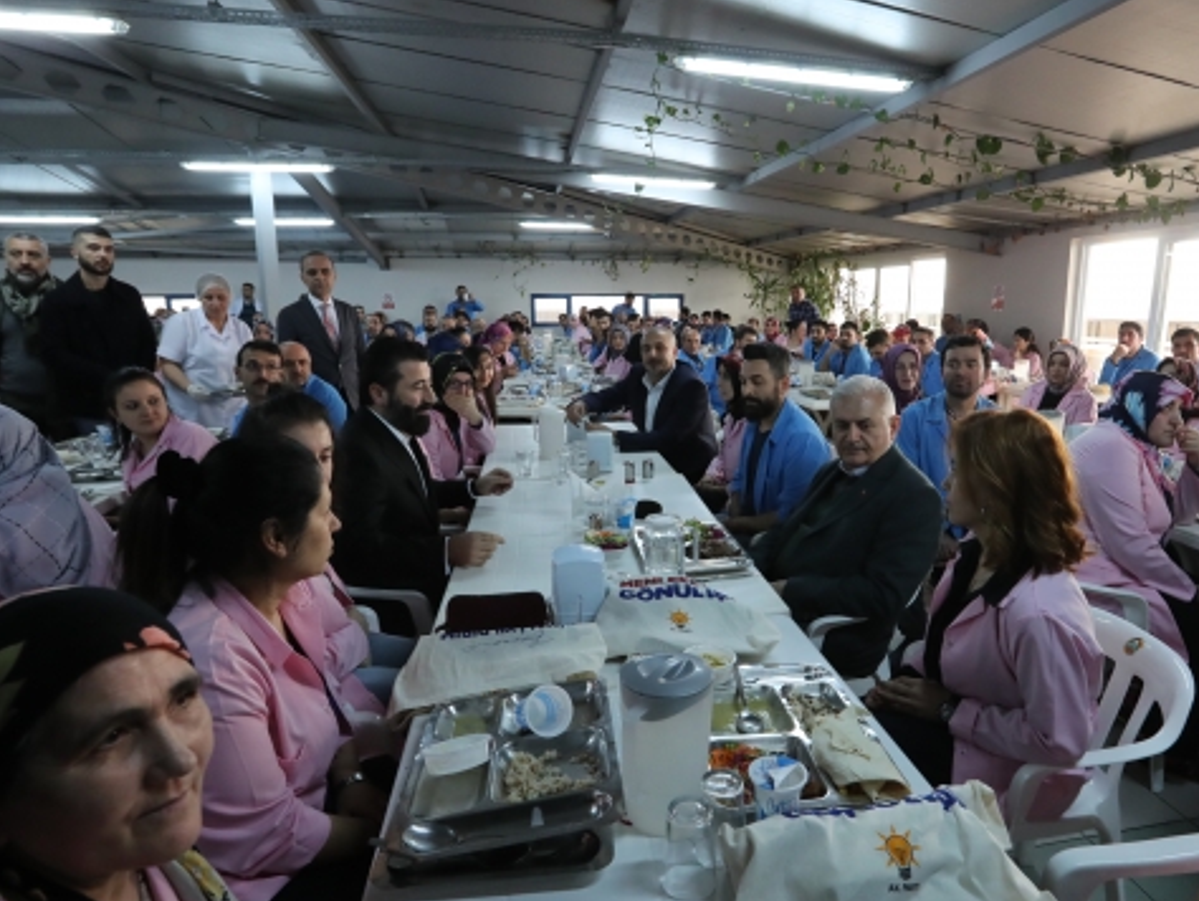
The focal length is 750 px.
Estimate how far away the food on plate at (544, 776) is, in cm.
127.4
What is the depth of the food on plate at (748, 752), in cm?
133.3
